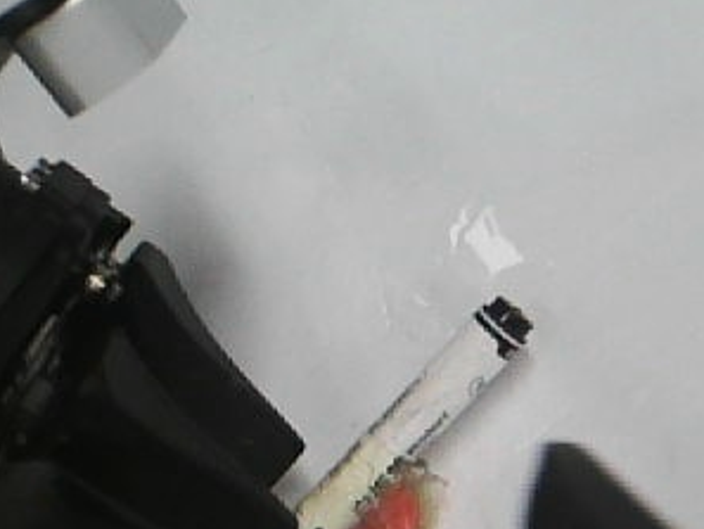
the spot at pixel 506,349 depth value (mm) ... 311
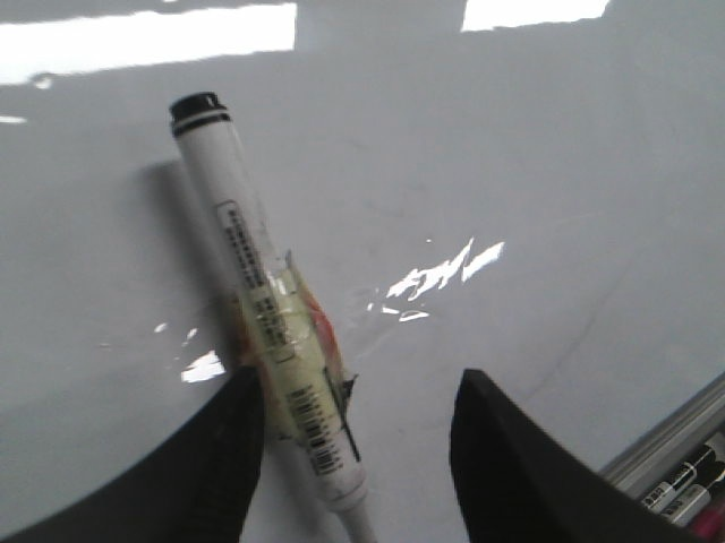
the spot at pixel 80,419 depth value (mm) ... 137
